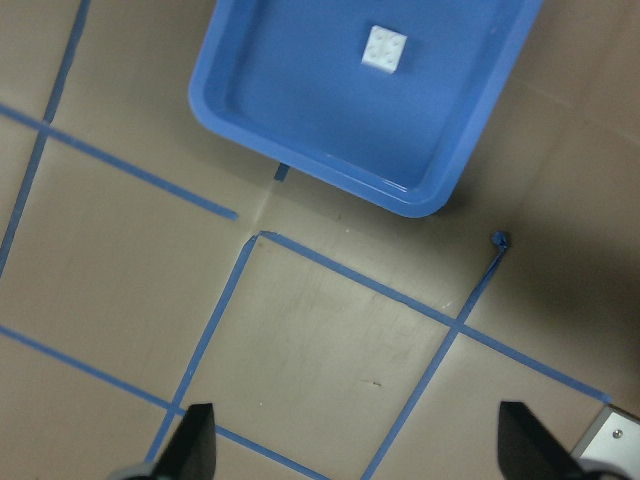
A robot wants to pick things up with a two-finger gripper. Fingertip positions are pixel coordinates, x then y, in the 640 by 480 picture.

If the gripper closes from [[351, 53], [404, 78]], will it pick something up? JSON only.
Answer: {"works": true}

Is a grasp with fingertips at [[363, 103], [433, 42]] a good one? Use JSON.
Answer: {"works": false, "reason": "slips"}

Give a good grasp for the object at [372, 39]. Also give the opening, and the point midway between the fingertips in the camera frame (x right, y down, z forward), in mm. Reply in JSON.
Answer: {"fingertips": [[356, 42], [409, 61]], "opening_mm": 54, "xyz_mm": [57, -180, 440]}

